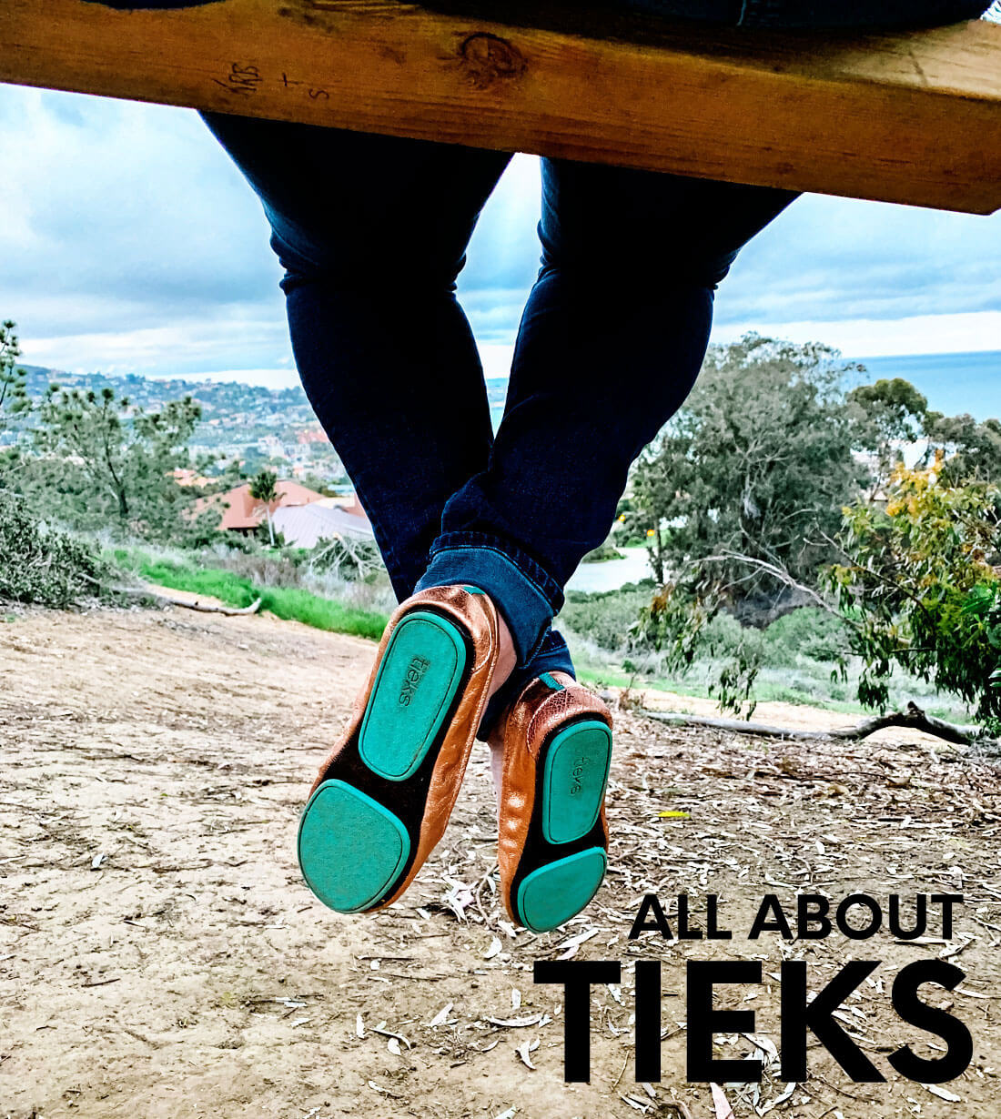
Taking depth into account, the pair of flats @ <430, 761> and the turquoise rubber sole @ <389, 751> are 3.1 centimeters apart.
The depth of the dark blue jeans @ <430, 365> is 120.1 centimeters.
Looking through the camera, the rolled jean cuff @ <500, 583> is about 111.5 centimeters away.
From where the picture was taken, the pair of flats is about 111.1 centimeters away.
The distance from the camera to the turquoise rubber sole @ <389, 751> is 110.8 centimeters.
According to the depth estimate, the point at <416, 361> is 119.4 centimeters from the camera.
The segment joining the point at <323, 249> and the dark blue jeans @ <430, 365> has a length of 12.3 centimeters.
